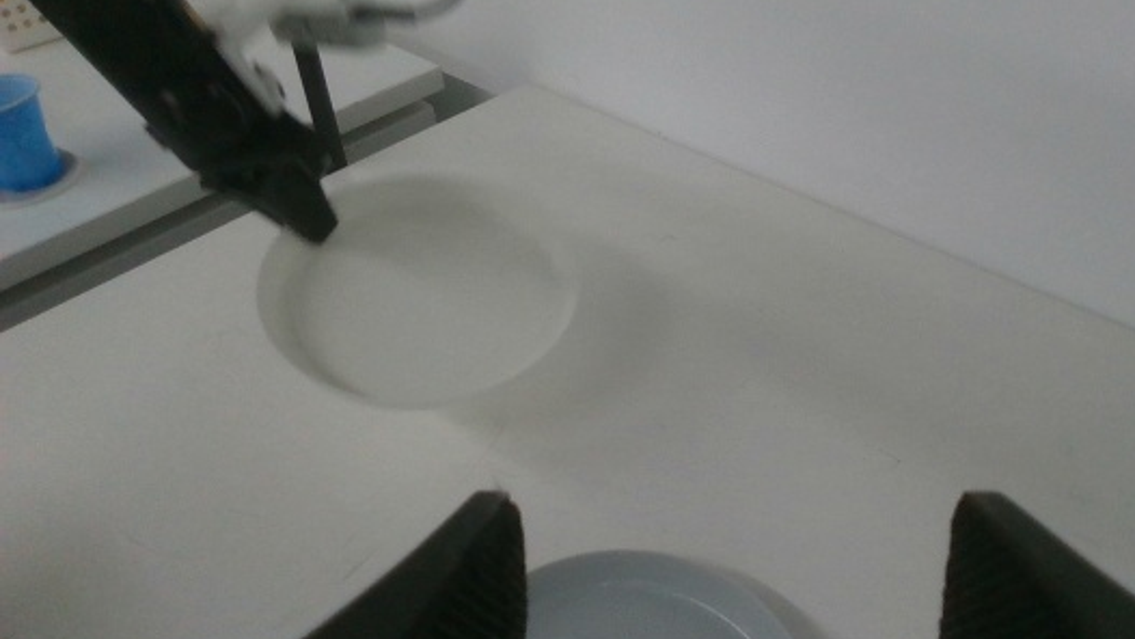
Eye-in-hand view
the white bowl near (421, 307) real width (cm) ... 17
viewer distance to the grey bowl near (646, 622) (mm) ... 495
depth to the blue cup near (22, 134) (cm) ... 79
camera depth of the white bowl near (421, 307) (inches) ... 25
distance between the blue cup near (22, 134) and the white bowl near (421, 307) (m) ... 0.42
